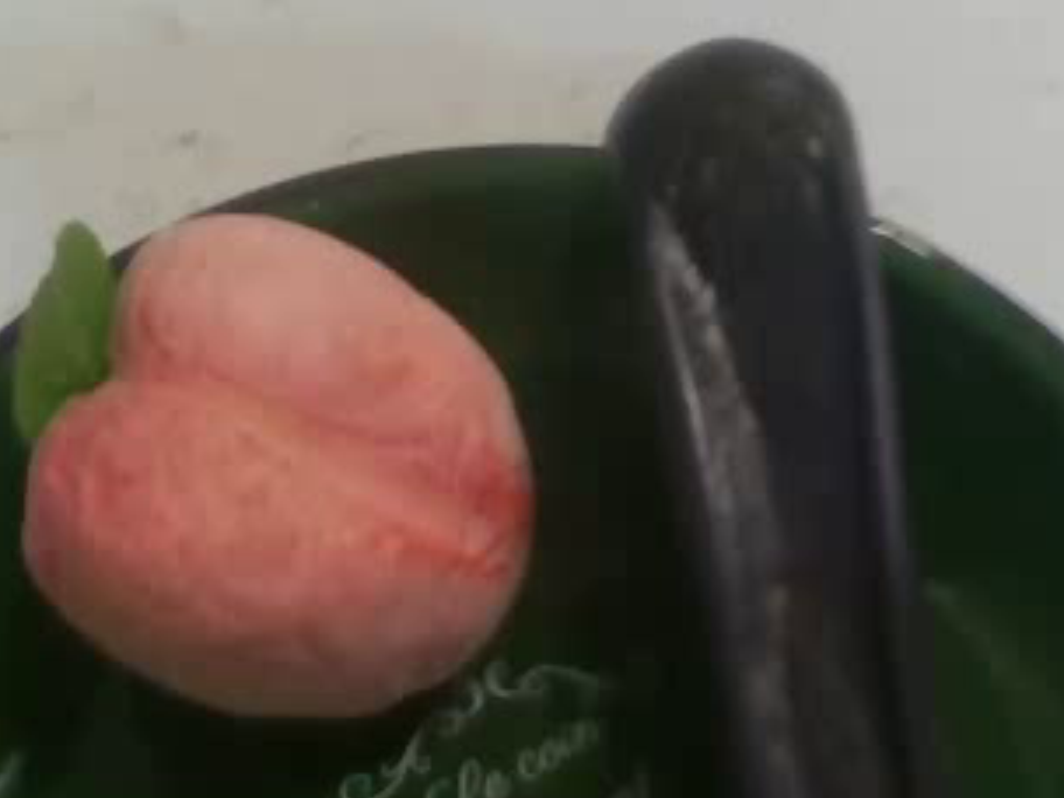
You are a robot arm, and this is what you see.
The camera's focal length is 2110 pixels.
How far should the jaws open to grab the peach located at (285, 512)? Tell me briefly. 65 millimeters or so.
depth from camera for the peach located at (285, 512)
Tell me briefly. About 291 millimeters from the camera.
